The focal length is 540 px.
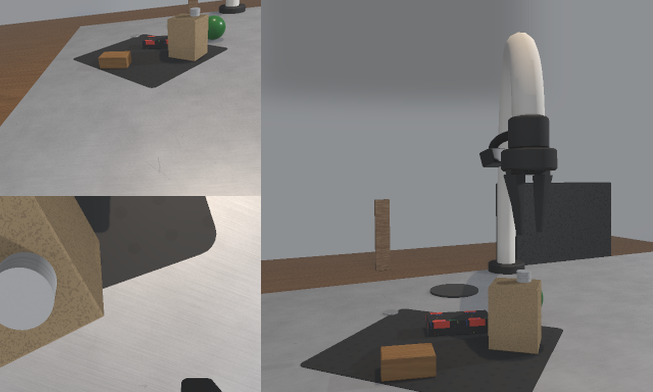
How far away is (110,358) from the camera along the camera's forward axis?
0.279 metres

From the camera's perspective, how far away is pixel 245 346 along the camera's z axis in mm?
281

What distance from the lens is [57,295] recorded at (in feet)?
0.564

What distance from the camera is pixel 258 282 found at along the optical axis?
0.268m

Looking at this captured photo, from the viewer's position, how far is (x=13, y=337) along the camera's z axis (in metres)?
0.177

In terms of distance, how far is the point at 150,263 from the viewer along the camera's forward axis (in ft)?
0.851

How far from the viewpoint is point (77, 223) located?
0.704 ft
